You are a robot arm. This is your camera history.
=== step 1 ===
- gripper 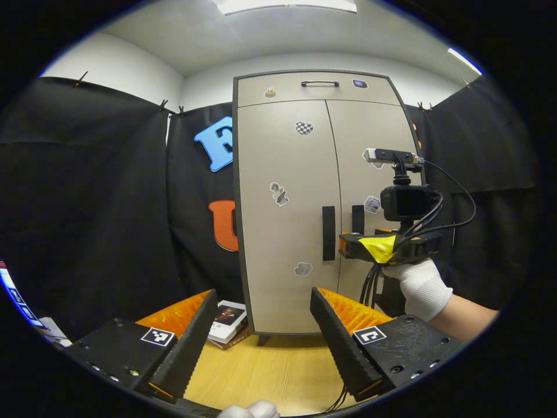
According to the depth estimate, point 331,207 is 41.5 centimetres from the camera.
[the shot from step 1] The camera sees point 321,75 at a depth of 41.9 centimetres.
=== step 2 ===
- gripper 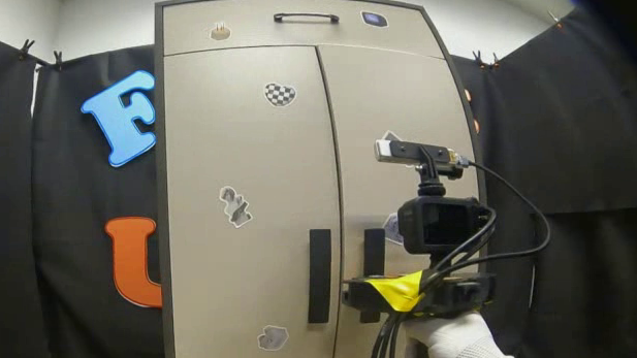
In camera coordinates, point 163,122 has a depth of 45.2 centimetres.
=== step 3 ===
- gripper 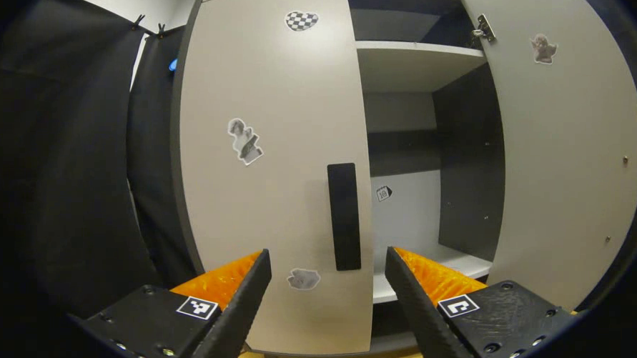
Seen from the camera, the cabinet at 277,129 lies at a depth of 26.6 centimetres.
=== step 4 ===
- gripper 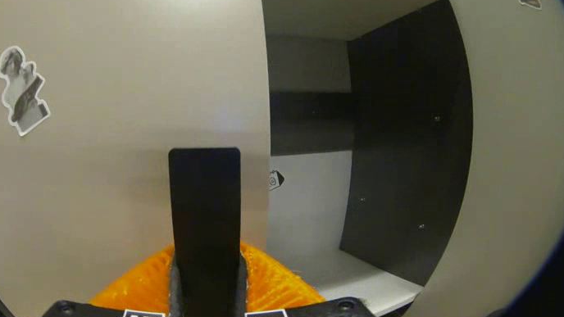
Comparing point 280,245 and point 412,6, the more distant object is point 280,245.
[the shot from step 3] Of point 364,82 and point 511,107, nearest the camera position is point 511,107.
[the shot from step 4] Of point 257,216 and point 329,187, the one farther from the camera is point 329,187.
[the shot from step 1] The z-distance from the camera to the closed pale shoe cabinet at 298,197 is 44.7 centimetres.
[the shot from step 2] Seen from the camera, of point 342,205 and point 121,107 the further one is point 121,107.
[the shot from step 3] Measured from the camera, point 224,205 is 27.9 centimetres away.
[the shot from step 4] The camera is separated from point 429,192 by 30.9 centimetres.
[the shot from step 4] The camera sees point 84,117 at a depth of 11.0 centimetres.
